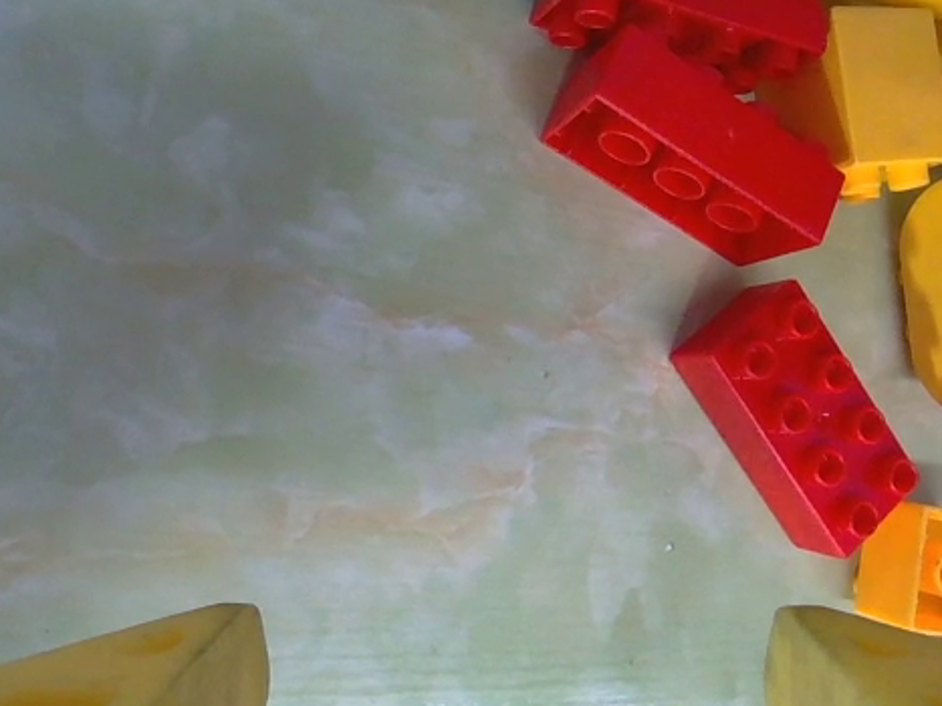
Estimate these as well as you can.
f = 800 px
After applying np.flipud to the image, which would appear lower, the long red lego at <769, 374> or the small red lego at <729, 1>?
Answer:
The small red lego.
If one arm comes in from the left edge of the photo and another from the right, which arm is farther from the small red lego at <729, 1>, left or right?
Answer:
Left.
